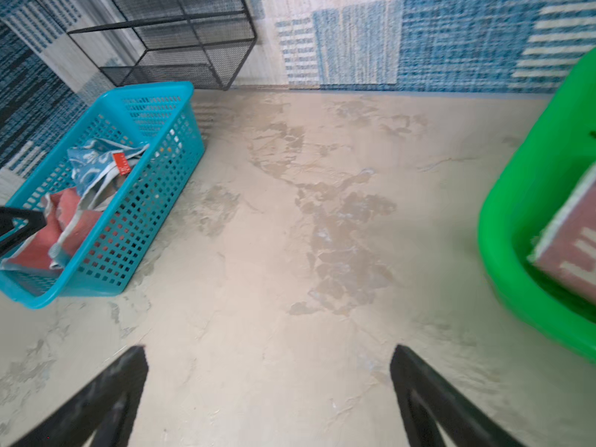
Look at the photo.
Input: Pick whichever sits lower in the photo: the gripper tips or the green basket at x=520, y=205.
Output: the gripper tips
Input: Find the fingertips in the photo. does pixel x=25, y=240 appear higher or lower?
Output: higher
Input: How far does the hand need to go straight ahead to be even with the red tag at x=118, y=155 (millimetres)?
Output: 303
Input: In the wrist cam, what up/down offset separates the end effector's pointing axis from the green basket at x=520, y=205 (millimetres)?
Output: up 16
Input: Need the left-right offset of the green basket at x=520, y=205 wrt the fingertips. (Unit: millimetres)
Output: right 180
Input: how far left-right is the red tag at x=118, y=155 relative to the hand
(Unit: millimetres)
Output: left 213
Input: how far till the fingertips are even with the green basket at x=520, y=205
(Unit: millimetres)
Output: 100
